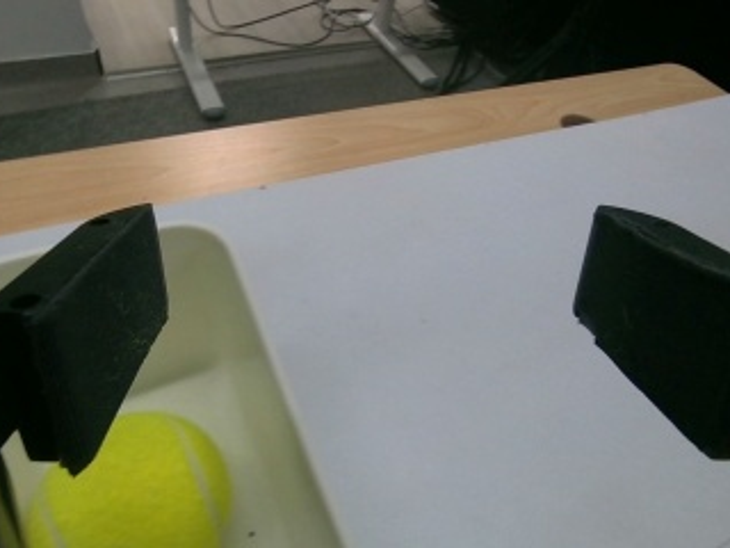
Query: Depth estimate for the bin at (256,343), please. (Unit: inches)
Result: It's 6.8 in away.
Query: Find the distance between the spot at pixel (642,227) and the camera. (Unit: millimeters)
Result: About 87 mm from the camera.
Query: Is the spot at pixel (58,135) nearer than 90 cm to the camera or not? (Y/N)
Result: N
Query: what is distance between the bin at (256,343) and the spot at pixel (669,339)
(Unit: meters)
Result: They're about 0.127 m apart.
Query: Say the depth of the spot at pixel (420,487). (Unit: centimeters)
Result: It's 23.5 cm away.
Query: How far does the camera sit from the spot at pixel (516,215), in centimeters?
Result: Around 37.4 cm.
